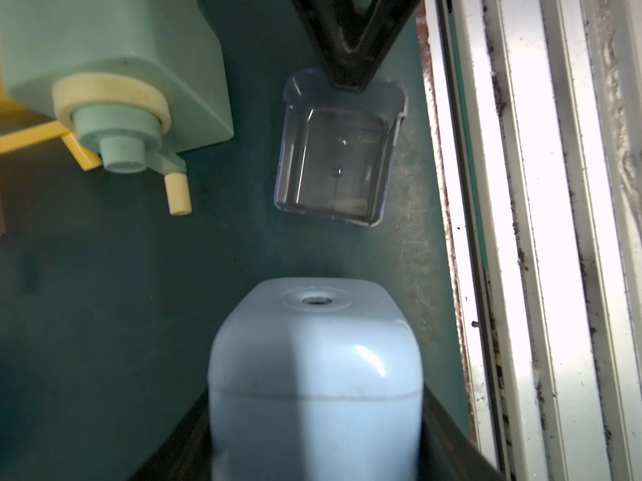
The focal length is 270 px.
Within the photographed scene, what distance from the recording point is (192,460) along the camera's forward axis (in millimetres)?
71

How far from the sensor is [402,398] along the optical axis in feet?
0.223

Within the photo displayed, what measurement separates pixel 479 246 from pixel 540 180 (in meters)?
0.043

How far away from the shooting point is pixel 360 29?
9.4 centimetres

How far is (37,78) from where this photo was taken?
0.276 feet

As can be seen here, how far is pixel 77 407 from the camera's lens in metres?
0.160

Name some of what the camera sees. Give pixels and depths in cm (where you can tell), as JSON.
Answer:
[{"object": "clear plastic tray", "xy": [336, 167]}, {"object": "light blue pencil sharpener", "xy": [314, 367], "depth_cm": 6.5}]

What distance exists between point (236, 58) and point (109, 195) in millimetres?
106

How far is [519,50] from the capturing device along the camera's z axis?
5.53 inches

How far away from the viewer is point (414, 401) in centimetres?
7.0

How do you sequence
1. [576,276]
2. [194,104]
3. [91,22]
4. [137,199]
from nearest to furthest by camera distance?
[91,22], [194,104], [576,276], [137,199]

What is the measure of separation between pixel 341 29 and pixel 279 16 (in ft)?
0.280

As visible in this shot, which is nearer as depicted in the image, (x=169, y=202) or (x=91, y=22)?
(x=91, y=22)

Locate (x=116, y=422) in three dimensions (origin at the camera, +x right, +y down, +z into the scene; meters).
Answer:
(-0.118, 0.098, 0.158)

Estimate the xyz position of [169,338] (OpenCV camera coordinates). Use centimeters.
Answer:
(-8.7, 5.2, 15.5)

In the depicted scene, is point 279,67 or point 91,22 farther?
point 279,67

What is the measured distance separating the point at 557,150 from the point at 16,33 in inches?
8.83

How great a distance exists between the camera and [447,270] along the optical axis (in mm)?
142
